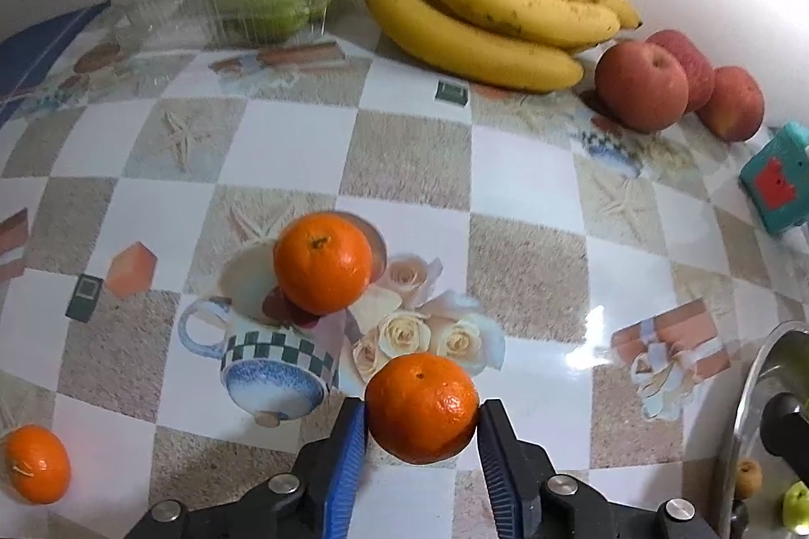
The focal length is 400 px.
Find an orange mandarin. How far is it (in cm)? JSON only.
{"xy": [422, 409], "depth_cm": 11.0}
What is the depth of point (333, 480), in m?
0.08
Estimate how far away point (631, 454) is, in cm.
17.0
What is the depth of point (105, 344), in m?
0.15
